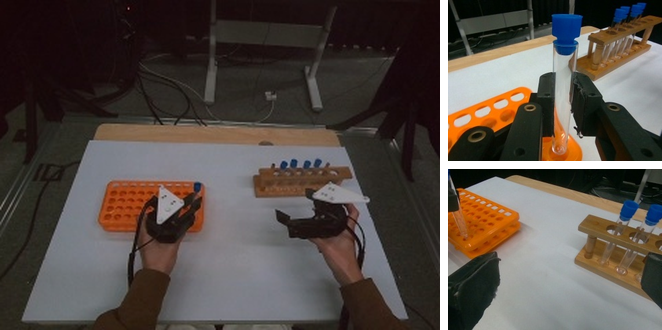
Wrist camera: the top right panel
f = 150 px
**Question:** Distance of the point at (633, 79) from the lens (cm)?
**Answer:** 30.9

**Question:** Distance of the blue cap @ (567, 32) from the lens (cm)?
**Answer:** 5.6

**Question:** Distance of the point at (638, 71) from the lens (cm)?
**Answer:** 33.2

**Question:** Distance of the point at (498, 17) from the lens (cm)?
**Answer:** 152.6

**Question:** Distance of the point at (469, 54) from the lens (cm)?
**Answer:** 150.3

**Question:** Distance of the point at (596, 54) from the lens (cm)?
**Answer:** 28.5

